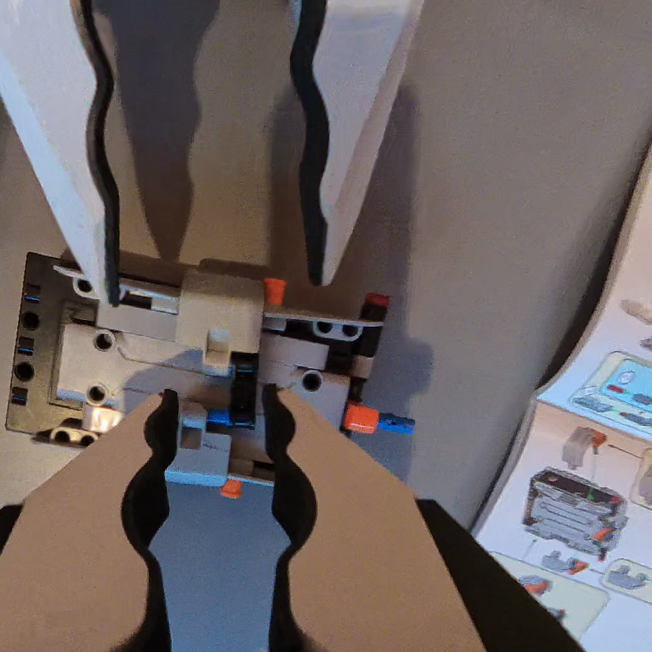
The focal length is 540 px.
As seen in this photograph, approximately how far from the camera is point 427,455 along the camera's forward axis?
0.719 feet

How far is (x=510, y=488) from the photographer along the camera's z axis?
216 millimetres

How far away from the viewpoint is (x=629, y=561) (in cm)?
22.9

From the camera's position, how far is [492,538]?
0.712 ft

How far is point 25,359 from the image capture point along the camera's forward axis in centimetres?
15.5

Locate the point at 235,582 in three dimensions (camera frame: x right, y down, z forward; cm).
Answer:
(-3.7, 10.7, 20.2)

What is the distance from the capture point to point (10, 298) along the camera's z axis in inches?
7.28

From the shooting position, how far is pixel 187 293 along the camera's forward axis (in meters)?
0.152

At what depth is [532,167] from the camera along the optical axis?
22.6cm

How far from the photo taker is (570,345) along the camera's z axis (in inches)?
9.11
